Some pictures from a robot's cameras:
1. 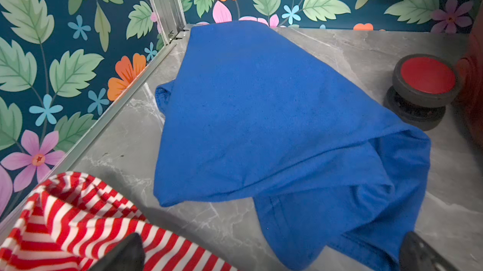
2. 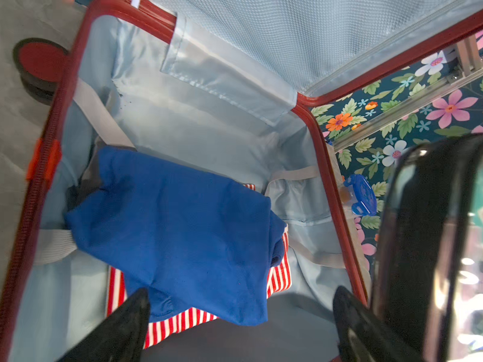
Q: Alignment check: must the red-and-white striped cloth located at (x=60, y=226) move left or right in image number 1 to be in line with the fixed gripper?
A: Right.
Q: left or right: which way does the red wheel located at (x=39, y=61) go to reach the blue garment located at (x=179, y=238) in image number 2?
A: Right.
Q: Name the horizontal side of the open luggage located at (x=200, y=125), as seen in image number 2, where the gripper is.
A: Right.
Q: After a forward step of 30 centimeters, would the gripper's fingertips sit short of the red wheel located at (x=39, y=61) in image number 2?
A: No.
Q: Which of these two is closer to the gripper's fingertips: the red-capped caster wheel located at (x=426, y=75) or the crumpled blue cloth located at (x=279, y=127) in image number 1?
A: The crumpled blue cloth.
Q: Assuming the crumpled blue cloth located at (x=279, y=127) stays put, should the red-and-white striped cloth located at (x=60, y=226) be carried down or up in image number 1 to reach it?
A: Up.
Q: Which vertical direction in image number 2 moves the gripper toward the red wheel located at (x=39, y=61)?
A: Up.
